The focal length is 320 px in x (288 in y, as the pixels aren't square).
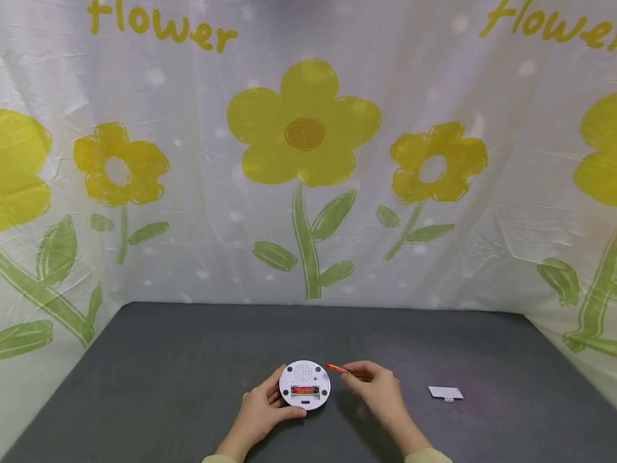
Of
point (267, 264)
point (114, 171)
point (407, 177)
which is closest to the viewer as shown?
point (114, 171)

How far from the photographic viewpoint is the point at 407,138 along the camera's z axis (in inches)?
25.03

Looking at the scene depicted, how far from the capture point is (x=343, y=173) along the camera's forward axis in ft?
2.14

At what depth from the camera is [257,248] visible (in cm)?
72.7

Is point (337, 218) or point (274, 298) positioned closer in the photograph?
point (337, 218)

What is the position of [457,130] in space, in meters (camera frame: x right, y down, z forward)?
(0.274, -0.207, 0.629)

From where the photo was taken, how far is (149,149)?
56.9 cm

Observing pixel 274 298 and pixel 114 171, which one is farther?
pixel 274 298

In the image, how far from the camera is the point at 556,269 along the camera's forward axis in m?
0.70

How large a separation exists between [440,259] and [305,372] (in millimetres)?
420

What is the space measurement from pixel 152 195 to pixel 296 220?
30.3 cm

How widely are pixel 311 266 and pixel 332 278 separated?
0.225 feet

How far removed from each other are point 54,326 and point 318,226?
55.1cm

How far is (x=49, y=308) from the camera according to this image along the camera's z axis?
53.5 cm

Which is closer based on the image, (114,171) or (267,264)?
(114,171)

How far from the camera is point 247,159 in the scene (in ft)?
1.98

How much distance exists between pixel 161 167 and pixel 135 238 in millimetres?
194

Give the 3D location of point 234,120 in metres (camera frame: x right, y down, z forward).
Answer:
(-0.130, -0.216, 0.558)

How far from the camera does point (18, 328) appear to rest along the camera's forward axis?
0.47m

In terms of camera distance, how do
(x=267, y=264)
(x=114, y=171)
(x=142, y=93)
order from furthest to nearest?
(x=267, y=264), (x=114, y=171), (x=142, y=93)

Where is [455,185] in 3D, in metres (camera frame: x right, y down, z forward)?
(0.291, -0.102, 0.680)

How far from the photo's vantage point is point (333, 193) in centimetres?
68.1

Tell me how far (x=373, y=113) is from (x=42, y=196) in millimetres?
570
